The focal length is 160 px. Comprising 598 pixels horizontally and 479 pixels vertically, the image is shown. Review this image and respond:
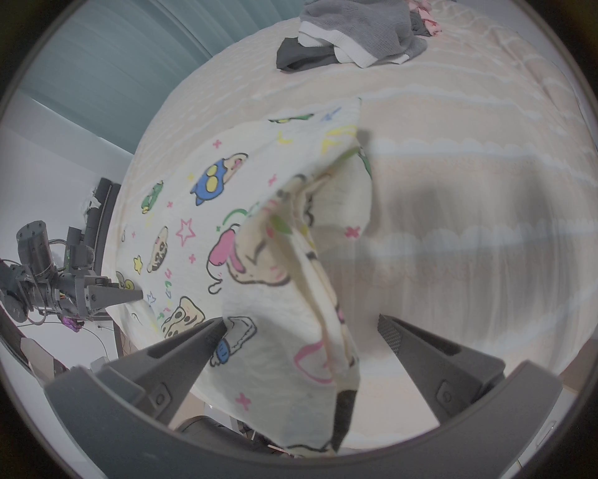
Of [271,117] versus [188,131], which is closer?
[271,117]

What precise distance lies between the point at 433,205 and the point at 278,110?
191 mm

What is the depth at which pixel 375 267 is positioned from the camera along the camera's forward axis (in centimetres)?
9.8

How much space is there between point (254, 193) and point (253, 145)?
47 mm

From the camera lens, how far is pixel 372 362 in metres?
0.084

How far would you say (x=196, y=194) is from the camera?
122 mm

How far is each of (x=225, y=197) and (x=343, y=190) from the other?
0.080m

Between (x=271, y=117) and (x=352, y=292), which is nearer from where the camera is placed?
(x=352, y=292)

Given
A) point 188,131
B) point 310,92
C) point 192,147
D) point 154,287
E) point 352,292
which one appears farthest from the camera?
point 188,131

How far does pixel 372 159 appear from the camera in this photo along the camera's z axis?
111mm

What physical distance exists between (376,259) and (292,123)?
113 millimetres

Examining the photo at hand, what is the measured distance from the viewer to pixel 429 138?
9.6 centimetres

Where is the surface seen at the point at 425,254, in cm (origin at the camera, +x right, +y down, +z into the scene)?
(8.1, 1.0, 8.7)

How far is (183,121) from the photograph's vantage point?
301 millimetres

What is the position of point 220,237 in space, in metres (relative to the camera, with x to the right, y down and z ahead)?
(-0.054, -0.002, 0.104)

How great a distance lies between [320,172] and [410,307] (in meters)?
0.096

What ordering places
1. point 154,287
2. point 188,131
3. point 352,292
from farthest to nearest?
1. point 188,131
2. point 154,287
3. point 352,292

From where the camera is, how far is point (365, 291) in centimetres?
9.7

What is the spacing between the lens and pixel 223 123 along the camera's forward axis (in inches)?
7.99

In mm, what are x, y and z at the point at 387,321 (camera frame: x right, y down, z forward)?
(49, 45, 76)

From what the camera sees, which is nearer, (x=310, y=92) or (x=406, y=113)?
(x=406, y=113)

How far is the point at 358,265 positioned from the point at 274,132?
112 millimetres

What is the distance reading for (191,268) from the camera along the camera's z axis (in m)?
0.111
